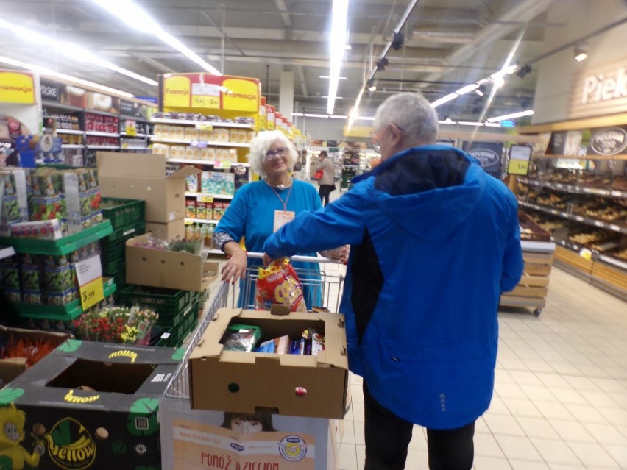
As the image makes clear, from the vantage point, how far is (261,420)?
46.3 inches

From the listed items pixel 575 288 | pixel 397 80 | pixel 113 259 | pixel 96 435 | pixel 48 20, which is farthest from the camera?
pixel 397 80

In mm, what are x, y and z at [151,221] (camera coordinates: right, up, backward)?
(-1336, 116, -3652)

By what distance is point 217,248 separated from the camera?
2176 mm

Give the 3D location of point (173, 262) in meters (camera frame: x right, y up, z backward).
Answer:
(-1.01, -0.20, -3.19)

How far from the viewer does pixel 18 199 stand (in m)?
2.10

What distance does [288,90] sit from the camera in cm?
1614

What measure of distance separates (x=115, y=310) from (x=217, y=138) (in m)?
5.03

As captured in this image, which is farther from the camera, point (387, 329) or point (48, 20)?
point (48, 20)

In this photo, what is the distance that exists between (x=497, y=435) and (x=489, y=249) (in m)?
2.12

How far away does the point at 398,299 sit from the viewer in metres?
1.33

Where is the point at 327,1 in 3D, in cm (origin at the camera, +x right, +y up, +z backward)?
(32, 516, -973)

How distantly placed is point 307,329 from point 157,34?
23.8 feet

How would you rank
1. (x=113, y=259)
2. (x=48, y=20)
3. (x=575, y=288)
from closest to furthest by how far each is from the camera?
(x=113, y=259)
(x=575, y=288)
(x=48, y=20)

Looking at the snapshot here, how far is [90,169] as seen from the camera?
8.21 feet

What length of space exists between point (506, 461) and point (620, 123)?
576cm

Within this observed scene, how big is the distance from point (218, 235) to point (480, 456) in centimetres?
206

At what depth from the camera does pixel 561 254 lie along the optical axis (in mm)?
7871

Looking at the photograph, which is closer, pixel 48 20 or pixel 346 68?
pixel 48 20

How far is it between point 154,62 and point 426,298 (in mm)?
17132

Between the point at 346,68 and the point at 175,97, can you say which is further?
the point at 346,68

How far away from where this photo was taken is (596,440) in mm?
2932

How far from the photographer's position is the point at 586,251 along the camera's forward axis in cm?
707
